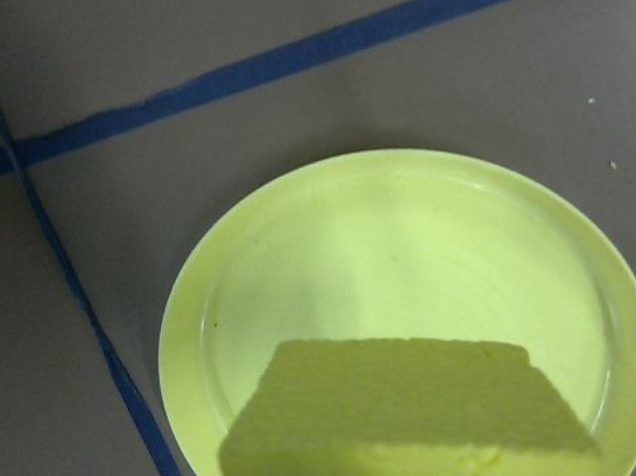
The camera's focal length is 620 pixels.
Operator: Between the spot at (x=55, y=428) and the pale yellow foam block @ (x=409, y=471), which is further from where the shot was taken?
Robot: spot at (x=55, y=428)
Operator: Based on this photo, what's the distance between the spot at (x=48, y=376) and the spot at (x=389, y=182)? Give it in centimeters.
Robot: 17.2
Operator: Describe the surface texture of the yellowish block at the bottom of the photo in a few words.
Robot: rough and slightly bumpy
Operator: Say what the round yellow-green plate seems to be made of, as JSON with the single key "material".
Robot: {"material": "plastic"}
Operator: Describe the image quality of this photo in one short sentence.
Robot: The image is rather soft and grainy, with dull lighting.
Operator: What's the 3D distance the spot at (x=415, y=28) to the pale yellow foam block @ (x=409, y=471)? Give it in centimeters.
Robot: 15.9
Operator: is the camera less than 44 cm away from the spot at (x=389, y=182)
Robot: yes
